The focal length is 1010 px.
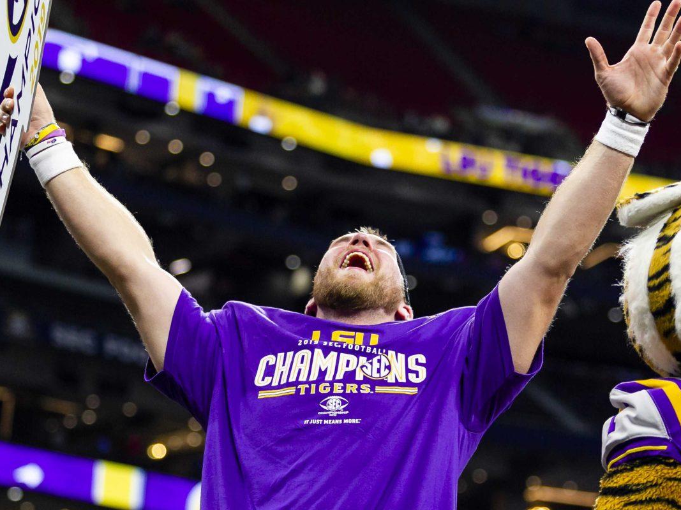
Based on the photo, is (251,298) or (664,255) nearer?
(664,255)

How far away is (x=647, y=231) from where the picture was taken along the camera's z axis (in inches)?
94.8

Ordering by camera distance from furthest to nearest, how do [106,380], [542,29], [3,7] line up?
[542,29] > [106,380] > [3,7]

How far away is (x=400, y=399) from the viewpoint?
2.52 metres

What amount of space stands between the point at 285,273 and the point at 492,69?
9.03 m

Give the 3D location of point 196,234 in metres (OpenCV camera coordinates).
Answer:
(-3.31, -0.48, 23.14)

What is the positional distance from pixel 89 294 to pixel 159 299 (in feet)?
64.1

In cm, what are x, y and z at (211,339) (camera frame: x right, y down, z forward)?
(-35, 23, 276)

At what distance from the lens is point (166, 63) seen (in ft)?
66.7

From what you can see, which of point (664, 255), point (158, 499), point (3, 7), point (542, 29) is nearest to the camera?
point (664, 255)

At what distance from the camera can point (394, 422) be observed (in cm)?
248

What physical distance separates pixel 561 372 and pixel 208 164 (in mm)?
9126

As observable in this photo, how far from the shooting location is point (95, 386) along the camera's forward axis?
20065 mm

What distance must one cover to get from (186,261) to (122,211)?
20873 millimetres

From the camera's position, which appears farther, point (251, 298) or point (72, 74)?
point (251, 298)

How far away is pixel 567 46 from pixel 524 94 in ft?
8.38

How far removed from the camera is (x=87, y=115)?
20.0 metres

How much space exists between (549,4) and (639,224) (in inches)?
1120

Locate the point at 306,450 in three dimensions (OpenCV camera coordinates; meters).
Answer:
(-0.08, 0.48, 2.45)

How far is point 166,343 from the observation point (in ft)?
8.89

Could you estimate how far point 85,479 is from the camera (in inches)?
648

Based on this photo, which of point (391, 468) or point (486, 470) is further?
point (486, 470)

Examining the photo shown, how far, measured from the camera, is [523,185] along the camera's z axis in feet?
76.7
